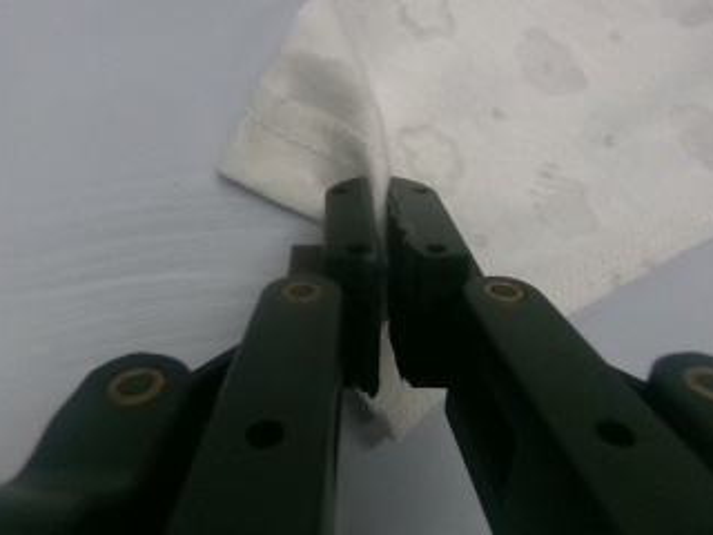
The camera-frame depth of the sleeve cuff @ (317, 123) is 9.9 cm.
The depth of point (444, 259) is 8.1 cm.
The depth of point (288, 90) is 10.0 cm.
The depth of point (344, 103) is 9.9 cm.
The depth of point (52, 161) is 10.0 cm.
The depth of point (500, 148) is 11.6 cm.
